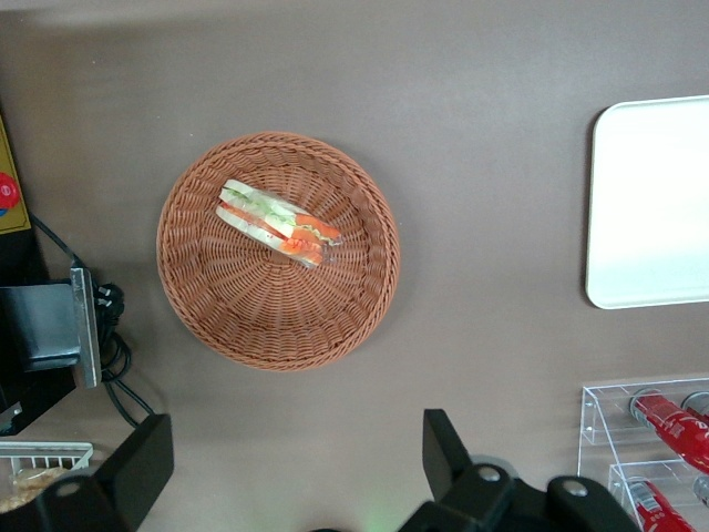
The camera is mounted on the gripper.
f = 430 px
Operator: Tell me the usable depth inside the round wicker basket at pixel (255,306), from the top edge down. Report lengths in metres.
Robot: roughly 0.044m
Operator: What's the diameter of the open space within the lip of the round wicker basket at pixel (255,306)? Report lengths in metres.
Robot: roughly 0.274m
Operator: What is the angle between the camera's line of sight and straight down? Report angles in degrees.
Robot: roughly 14 deg
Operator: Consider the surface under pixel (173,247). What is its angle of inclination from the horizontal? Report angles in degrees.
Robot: roughly 59 deg
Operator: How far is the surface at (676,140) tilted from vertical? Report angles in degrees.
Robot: roughly 90 deg
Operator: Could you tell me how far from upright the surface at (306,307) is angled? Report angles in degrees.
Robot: roughly 88 deg
